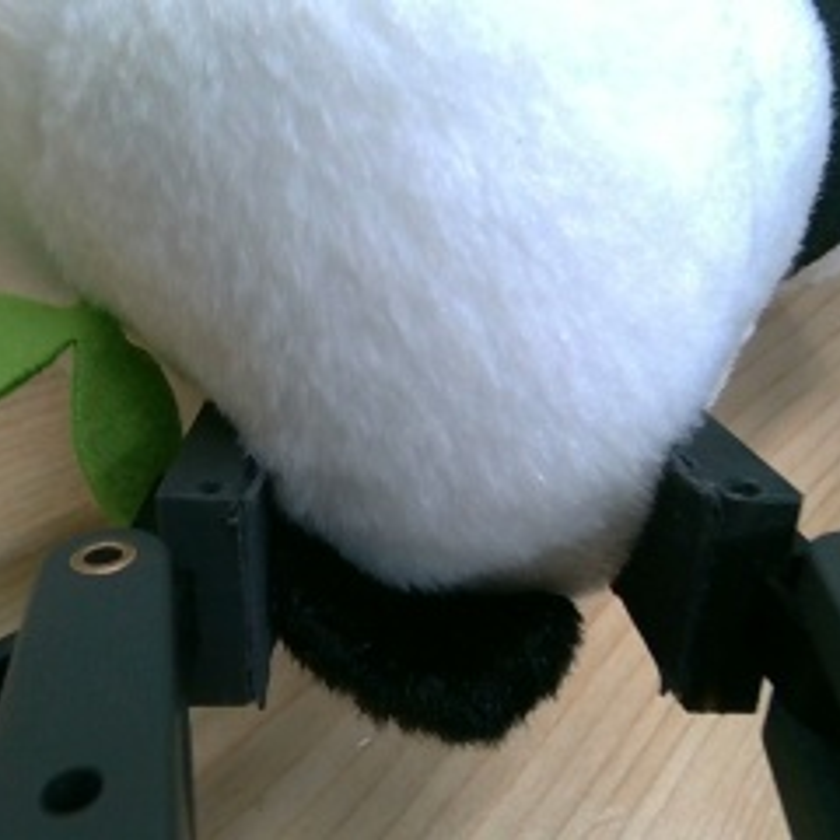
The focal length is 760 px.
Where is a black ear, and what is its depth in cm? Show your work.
Position in the image: (449, 659)
Edges: (275, 607), (559, 683)
Span in pixels = √((559 − 275)² + (683 − 607)²) = 294 px
True span ≈ 3.1 cm
Distance = focal length × true span / span in pixels = 760 × 3.1 / 294 = 8.0 cm
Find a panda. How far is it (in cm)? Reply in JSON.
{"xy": [442, 218], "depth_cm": 8.0}
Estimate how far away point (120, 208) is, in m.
0.088
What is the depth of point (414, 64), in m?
0.076
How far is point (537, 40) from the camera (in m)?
0.076
